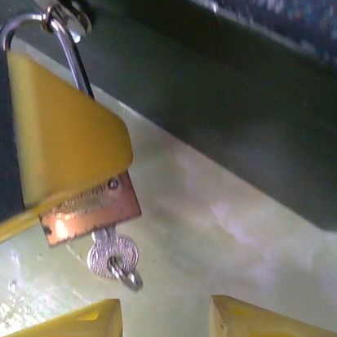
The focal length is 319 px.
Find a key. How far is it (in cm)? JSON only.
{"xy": [112, 255], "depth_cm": 10.0}
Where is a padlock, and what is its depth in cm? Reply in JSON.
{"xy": [91, 210], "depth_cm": 9.4}
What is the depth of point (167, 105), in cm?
11.6
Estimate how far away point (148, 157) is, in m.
0.144
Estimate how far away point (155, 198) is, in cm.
13.9
